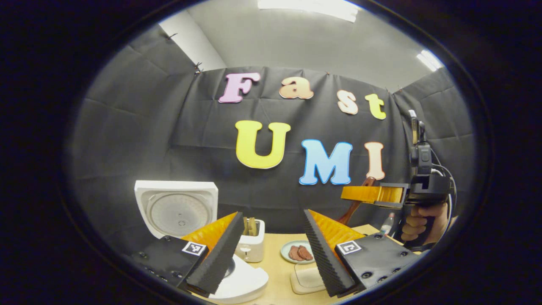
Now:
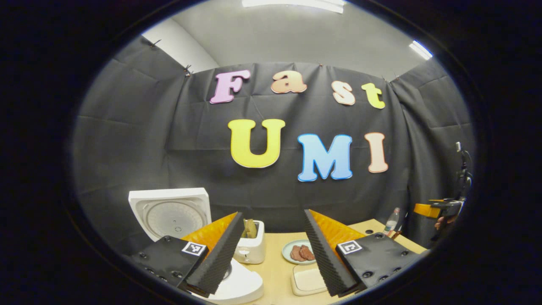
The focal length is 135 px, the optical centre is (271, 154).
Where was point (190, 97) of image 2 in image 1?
[199, 94]
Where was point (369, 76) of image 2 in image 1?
[373, 87]
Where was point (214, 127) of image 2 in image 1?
[221, 126]
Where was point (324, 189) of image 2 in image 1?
[323, 193]
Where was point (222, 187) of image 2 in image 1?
[224, 185]
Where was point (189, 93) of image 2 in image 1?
[198, 90]
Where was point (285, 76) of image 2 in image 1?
[293, 82]
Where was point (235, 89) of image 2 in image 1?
[244, 90]
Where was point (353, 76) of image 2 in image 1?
[358, 85]
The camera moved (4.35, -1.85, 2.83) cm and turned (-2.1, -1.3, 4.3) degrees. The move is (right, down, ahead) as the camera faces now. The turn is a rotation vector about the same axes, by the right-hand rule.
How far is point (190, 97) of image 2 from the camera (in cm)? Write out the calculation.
In image 1: (199, 94)
Lens distortion: too large to triangulate
Depth by eye ≈ 88.8 cm
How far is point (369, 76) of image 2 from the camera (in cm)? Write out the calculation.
In image 1: (373, 87)
Lens distortion: too large to triangulate
Depth by eye ≈ 79.3 cm
